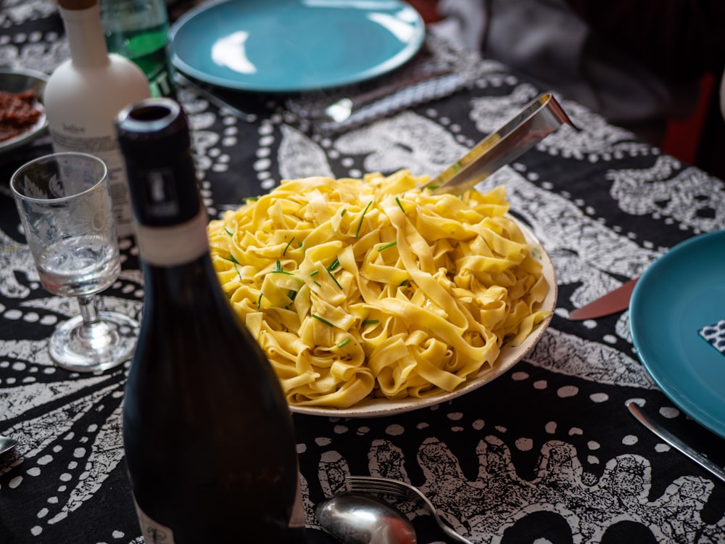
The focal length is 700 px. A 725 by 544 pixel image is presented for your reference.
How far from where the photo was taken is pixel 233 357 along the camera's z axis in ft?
1.56

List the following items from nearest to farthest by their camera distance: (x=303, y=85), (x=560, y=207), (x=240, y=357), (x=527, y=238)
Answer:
(x=240, y=357) < (x=527, y=238) < (x=560, y=207) < (x=303, y=85)

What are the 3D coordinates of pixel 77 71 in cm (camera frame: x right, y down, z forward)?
(-35, -25, 86)

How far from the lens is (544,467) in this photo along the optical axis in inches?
25.6

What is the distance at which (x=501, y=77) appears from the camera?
4.24ft

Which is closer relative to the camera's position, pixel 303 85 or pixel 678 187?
pixel 678 187

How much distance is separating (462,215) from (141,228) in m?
0.45

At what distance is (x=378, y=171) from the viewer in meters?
1.09

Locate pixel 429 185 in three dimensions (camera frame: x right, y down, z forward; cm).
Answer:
(8, -10, 85)

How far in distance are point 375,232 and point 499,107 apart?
0.59 metres

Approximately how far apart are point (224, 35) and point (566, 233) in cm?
80

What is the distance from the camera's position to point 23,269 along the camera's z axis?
0.93 metres

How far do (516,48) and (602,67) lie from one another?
212mm

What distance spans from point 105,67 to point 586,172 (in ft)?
2.30

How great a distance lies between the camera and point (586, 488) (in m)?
0.63

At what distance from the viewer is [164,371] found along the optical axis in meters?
0.47

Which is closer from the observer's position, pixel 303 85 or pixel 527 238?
pixel 527 238

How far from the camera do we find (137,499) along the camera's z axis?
1.65ft

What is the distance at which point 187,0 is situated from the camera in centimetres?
159

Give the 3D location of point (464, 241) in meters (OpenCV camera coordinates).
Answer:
(0.11, -0.03, 0.76)

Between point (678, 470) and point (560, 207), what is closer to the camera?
point (678, 470)

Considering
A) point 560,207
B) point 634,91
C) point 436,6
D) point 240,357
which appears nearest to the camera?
point 240,357

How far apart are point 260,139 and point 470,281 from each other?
57 centimetres
